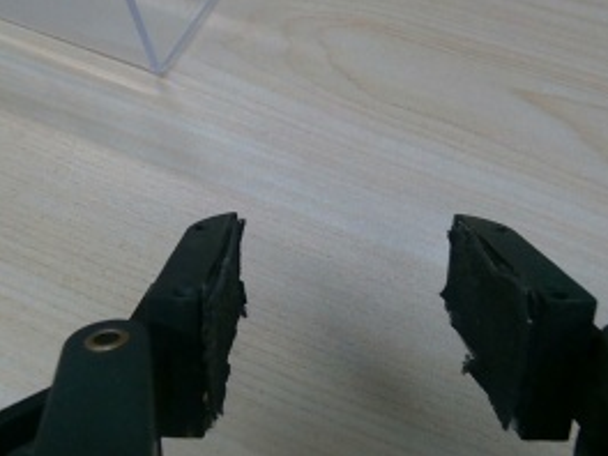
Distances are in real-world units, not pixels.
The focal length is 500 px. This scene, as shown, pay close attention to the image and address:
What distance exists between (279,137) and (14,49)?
0.105m

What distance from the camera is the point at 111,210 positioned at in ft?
0.504

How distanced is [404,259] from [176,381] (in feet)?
0.293

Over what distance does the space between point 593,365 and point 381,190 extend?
0.309ft

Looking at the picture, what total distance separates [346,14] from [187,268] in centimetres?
14.2

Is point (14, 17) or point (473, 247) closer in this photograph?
point (473, 247)

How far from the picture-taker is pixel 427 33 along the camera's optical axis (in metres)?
0.183

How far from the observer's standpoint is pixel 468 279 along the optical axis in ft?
0.296

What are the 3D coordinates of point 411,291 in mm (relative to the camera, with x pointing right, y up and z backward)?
(31, -18, -144)

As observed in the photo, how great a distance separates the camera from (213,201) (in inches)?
6.09

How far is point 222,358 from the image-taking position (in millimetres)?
84

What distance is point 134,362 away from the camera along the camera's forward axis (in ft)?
0.204

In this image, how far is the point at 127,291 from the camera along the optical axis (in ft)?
0.469

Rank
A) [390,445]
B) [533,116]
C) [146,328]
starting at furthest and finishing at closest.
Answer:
[533,116], [390,445], [146,328]

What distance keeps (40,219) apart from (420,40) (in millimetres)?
143

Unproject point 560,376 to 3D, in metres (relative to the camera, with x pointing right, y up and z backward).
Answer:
(0.037, -0.021, -0.072)

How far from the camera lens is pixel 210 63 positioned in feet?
0.581

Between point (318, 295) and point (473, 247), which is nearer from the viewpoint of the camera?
point (473, 247)

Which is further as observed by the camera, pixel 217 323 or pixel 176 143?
pixel 176 143

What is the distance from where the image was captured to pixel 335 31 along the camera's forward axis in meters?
0.183

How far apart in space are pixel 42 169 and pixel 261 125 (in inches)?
2.83

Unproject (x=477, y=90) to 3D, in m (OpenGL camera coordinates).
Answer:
(0.060, 0.047, -0.172)

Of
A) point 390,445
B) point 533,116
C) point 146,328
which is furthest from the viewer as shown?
point 533,116
